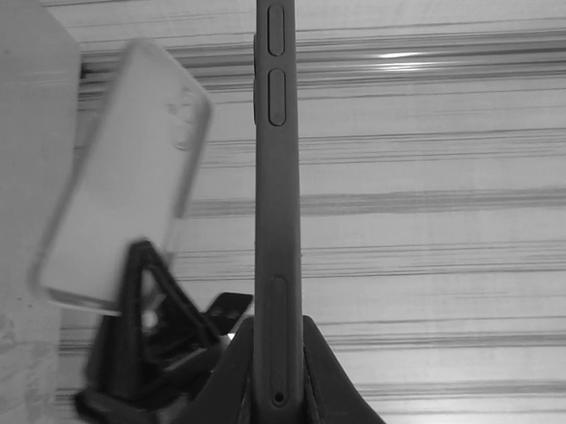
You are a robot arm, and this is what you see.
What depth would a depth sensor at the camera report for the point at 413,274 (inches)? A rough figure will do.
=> 25 in
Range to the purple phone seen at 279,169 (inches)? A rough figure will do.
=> 3 in
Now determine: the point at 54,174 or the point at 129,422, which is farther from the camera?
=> The point at 54,174
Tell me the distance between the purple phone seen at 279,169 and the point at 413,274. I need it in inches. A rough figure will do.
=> 24 in
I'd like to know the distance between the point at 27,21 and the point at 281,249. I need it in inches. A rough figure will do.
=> 23 in
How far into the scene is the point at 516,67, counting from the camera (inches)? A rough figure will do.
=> 26 in
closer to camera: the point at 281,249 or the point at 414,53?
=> The point at 281,249
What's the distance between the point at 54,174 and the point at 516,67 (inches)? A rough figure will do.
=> 31 in
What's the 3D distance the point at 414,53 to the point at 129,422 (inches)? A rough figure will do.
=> 26 in
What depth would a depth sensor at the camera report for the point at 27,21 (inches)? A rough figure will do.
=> 19 in
